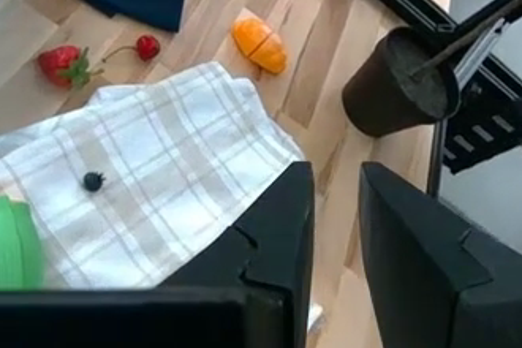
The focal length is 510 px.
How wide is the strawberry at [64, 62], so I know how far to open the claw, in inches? The strawberry at [64, 62]: about 1.5in.
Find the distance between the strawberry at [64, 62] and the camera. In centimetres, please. 41.4cm, roughly.
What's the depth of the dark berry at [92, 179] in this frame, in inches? Around 15.0in.
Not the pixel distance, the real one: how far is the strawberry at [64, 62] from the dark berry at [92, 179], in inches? Best guess: 4.0in.
